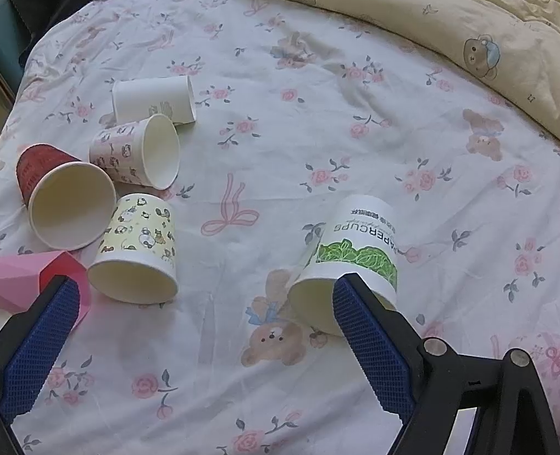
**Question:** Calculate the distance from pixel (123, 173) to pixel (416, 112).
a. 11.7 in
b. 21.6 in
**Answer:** a.

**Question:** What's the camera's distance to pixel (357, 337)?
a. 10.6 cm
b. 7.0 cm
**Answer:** a.

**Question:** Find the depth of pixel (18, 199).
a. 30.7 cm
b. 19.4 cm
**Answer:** a.

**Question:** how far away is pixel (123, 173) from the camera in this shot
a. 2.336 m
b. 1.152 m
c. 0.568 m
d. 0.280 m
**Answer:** d.

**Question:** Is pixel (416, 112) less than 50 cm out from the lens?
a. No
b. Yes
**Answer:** b.

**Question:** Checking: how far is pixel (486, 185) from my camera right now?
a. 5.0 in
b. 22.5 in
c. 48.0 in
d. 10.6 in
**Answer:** d.

